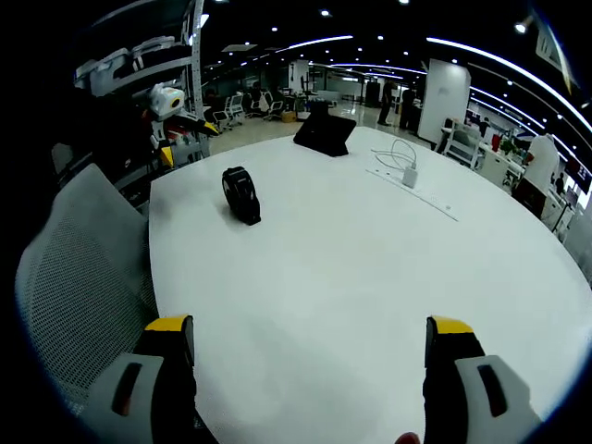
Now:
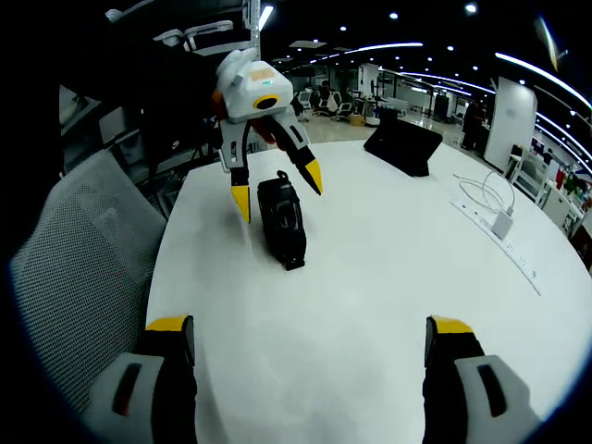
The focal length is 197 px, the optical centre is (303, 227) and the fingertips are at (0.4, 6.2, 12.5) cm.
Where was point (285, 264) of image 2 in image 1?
[248, 222]
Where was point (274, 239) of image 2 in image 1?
[239, 205]
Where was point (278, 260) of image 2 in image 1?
[243, 221]
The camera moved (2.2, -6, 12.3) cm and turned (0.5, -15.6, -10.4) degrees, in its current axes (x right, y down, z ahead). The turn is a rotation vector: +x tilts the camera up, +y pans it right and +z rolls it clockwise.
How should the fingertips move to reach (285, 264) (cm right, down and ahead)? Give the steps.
In image 1: (248, 222)
Lens distortion: small
Without the rotation = (248, 222) rotated by (-0.5, 15.6, 10.4) degrees = (304, 219)
Shift in y = 219 - 264 = -45 px
Pixels from centre = 219 - 227 = -8 px
Depth = (focal length * move down - pixels from centre * move ahead) / shift = (197 * (-6) - (-8) * 12.3) / (-45) = (-1182 - (-98.4)) / (-45) = -1083.6 / (-45) = 24.1 cm
Right of the camera = (x - centre x) * depth / focal length = (285 - 303) * 24.1 / 197 = -2.2 cm
Down from the camera = (y - centre y) * depth / focal length = (264 - 227) * 24.1 / 197 = 4.5 cm
From the fingertips = (right, down, depth) - fingertips = (-2.2, 4.5, 24.1) - (0.4, 6.2, 12.5) = (-2.6, -1.7, 11.6) cm
Between the fingers? no
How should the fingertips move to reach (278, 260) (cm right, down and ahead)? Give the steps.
In image 1: (243, 221)
Lens distortion: small
Without the rotation = (243, 221) rotated by (-0.5, 15.6, 10.4) degrees = (300, 217)
Shift in y = 217 - 260 = -43 px
Pixels from centre = 217 - 227 = -10 px
Depth = (focal length * move down - pixels from centre * move ahead) / shift = (197 * (-6) - (-10) * 12.3) / (-43) = (-1182 - (-123)) / (-43) = -1059 / (-43) = 24.6 cm
Right of the camera = (x - centre x) * depth / focal length = (278 - 303) * 24.6 / 197 = -3.1 cm
Down from the camera = (y - centre y) * depth / focal length = (260 - 227) * 24.6 / 197 = 4.1 cm
From the fingertips = (right, down, depth) - fingertips = (-3.1, 4.1, 24.6) - (0.4, 6.2, 12.5) = (-3.5, -2.1, 12.1) cm
Between the fingers? no
